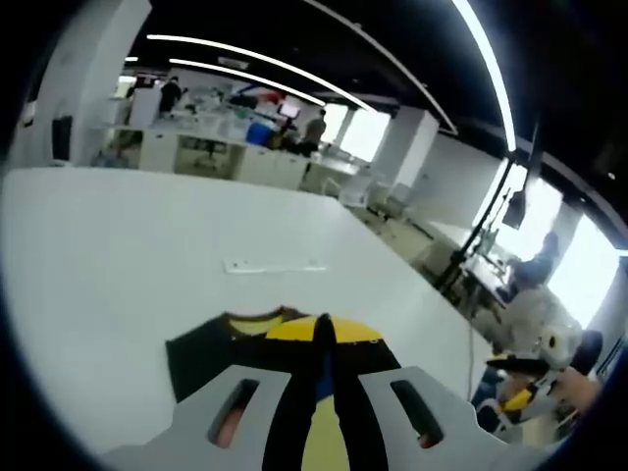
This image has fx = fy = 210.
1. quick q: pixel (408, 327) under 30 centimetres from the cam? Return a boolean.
False
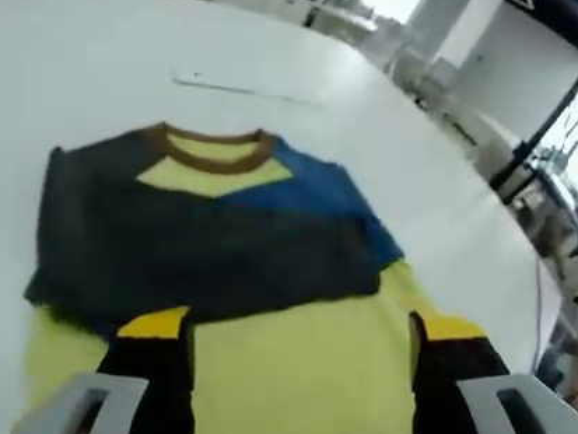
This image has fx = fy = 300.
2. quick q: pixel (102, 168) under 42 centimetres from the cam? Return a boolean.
True
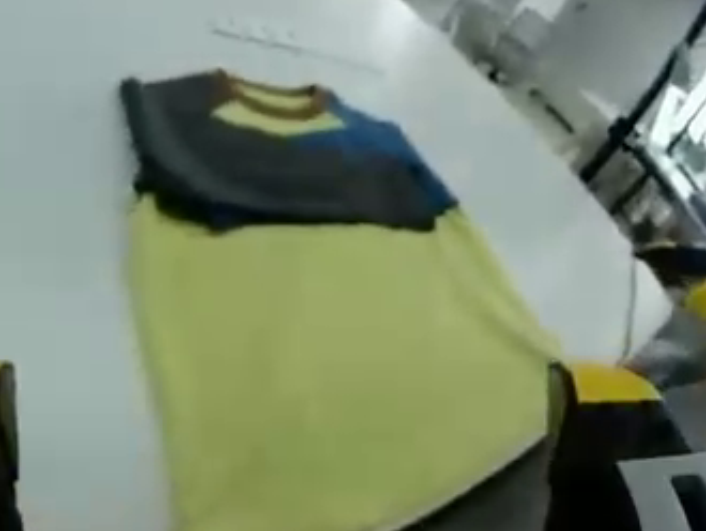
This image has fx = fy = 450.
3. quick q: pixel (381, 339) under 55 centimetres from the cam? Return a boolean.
True
